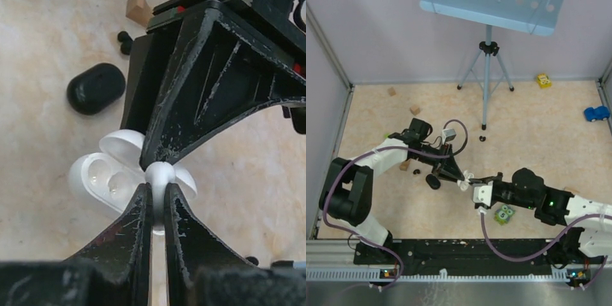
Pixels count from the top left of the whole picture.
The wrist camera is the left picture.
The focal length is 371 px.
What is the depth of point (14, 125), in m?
0.309
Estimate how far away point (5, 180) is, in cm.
29.1
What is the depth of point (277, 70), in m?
0.209
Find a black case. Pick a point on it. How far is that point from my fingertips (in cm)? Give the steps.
Where the fingertips would meet: at (161, 194), depth ≈ 14.9 cm
Black case: at (97, 87), depth ≈ 34.4 cm
Ahead = object depth - fingertip depth = 34.4 - 14.9 = 19.5 cm
Right of the fingertips ≈ -6.5 cm
Down from the fingertips ≈ -7.2 cm
Straight-line distance = sqrt(ahead^2 + right^2 + down^2) = sqrt(19.5^2 + (-6.5)^2 + (-7.2)^2) = 21.8 cm
